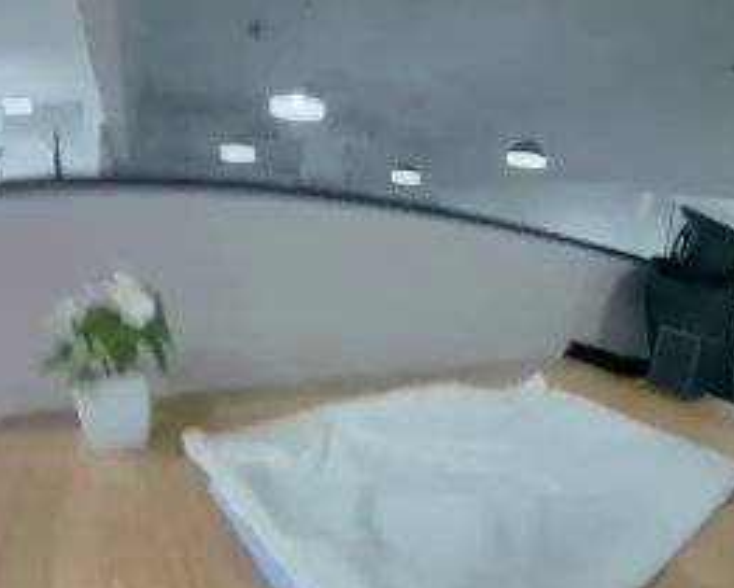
How far away from the viewer does the shirt @ (472, 502) sit? Use mm. Roughly is fine. Just the number. 297
The spot at pixel (180, 544) nearer to the lens than the spot at pixel (404, 275)? Return a boolean. true
How much farther from the camera is the spot at pixel (351, 21) than the spot at pixel (379, 572)? Use mm. Roughly is fine. Just the number. 4269
What depth does the camera see the spot at pixel (544, 32) at? Use mm. Roughly is fine. Just the number. 4276
So which is further, the spot at pixel (550, 491) or the spot at pixel (466, 295)? spot at pixel (466, 295)
What is the direct line distance between the spot at pixel (180, 544) and the shirt @ (472, 502)? Use mm. Roughly is fine. Just the number. 220
